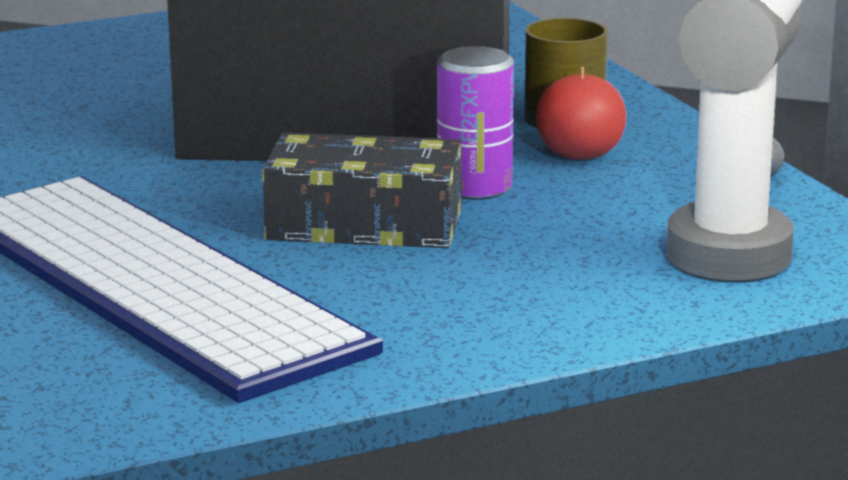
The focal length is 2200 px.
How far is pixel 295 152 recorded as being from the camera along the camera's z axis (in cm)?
184.8

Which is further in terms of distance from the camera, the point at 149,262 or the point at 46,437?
the point at 149,262

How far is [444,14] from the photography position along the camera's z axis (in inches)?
76.59

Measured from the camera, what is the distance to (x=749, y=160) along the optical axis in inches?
68.21

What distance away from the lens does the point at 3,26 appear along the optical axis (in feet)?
18.20

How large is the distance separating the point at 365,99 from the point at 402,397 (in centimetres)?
47.7

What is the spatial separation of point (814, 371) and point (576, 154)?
6.008 feet

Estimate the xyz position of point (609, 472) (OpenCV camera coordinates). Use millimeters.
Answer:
(286, 359, 3392)

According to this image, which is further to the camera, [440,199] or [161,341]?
[440,199]

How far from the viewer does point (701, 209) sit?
176.4 centimetres

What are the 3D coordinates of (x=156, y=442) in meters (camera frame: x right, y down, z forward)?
(-0.184, 0.139, 1.508)

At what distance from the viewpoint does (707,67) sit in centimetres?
169.7

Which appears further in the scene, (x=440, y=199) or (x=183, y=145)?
(x=183, y=145)

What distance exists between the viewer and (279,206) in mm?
1824

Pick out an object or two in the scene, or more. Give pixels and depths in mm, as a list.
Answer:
- keyboard [176,291]: 1701 mm

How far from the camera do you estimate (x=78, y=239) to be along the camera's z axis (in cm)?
179.8

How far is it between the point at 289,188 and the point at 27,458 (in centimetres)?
41.1

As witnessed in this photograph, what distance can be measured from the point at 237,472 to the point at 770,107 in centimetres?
52.5
